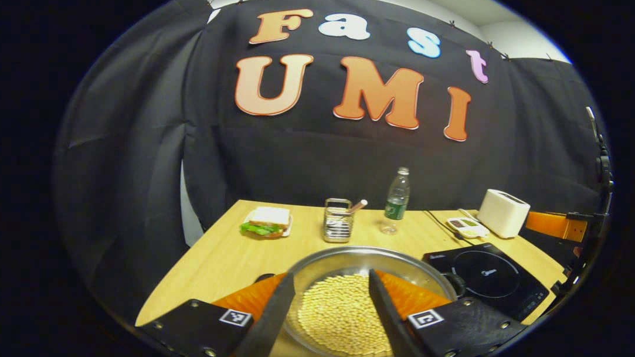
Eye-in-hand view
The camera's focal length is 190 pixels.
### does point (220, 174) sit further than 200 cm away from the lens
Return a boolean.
false

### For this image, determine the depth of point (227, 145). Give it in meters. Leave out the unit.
0.744

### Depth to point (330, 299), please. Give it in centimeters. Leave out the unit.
25.7

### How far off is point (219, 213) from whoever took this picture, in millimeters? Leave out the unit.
840

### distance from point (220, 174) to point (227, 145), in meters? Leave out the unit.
0.166

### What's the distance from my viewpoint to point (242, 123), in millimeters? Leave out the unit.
708

